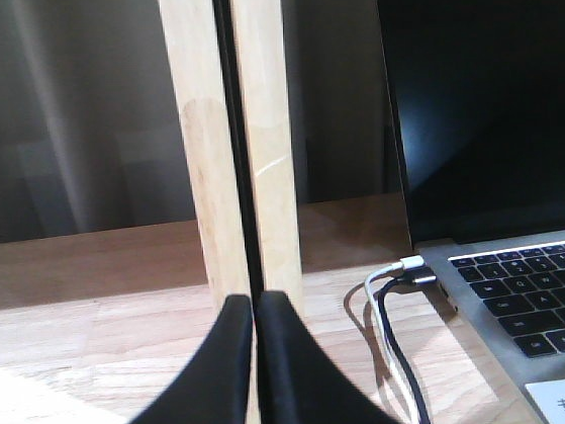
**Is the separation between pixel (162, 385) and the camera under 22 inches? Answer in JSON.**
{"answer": true}

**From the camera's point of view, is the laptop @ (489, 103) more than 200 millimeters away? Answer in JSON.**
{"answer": true}

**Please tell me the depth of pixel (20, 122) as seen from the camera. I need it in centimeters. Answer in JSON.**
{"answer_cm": 54.4}

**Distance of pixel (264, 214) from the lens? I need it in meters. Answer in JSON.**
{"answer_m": 0.215}

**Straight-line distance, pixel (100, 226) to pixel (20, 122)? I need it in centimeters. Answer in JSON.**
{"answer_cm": 14.7}

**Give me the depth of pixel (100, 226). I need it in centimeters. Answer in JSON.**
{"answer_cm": 59.9}

